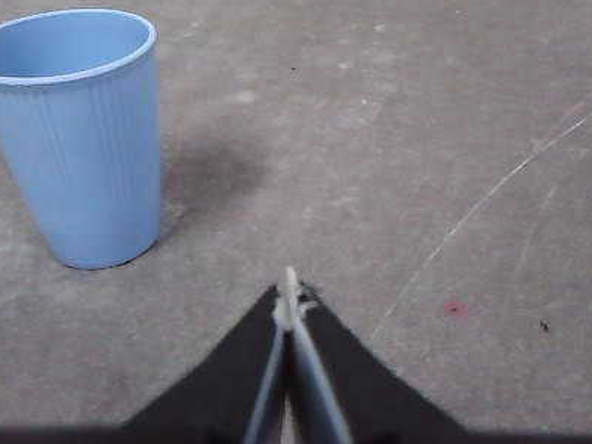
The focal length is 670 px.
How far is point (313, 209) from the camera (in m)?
0.36
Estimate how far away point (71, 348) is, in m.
0.29
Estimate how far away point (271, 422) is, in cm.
10.9
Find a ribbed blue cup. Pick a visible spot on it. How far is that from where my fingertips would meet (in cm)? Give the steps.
Where the fingertips would meet: at (289, 301), depth ≈ 13.4 cm
Ribbed blue cup: at (62, 82), depth ≈ 24.7 cm
Forward = object depth - fingertip depth = 24.7 - 13.4 = 11.3 cm
Right of the fingertips ≈ -8.4 cm
Down from the fingertips ≈ -5.9 cm
Total distance = √(forward² + right² + down²) = √(11.3² + (-8.4)² + (-5.9)²) = 15.3 cm
